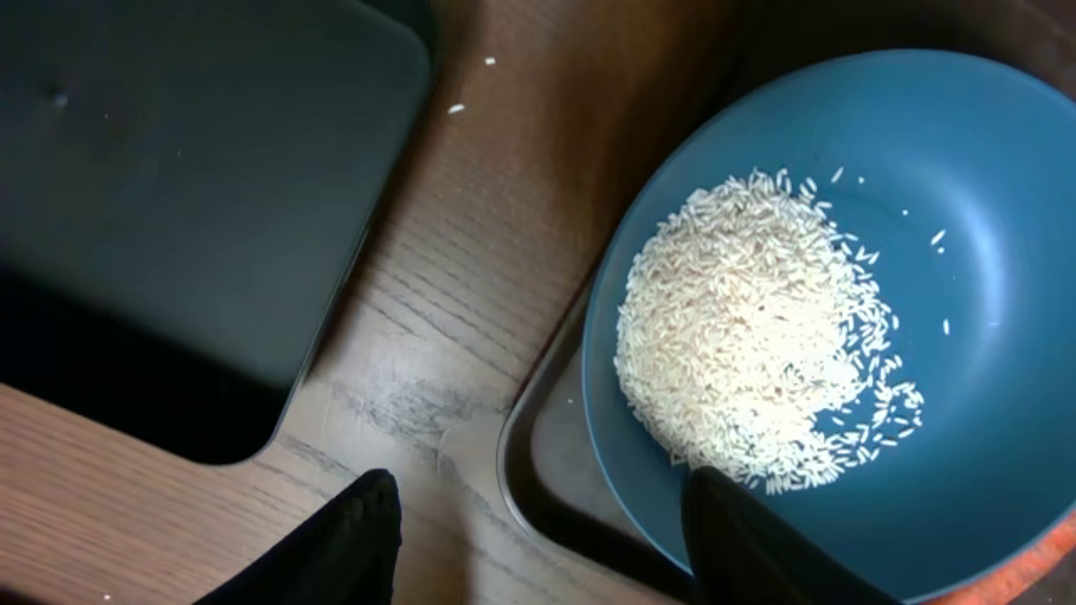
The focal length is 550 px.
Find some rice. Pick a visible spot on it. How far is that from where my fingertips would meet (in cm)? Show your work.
Where the fingertips would meet: at (536, 496), depth ~ 9.5 cm
Rice: at (748, 301), depth ~ 22.1 cm
Ahead = object depth - fingertip depth = 22.1 - 9.5 = 12.6 cm
Right of the fingertips ~ 8.5 cm
Down from the fingertips ~ -3.4 cm
Distance = sqrt(ahead**2 + right**2 + down**2) = sqrt(12.6**2 + 8.5**2 + (-3.4)**2) = 15.6 cm
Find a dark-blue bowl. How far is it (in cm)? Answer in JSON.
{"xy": [935, 123], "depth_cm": 19.6}
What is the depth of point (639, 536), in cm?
25.3
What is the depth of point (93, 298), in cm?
22.4
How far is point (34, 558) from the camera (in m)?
0.251
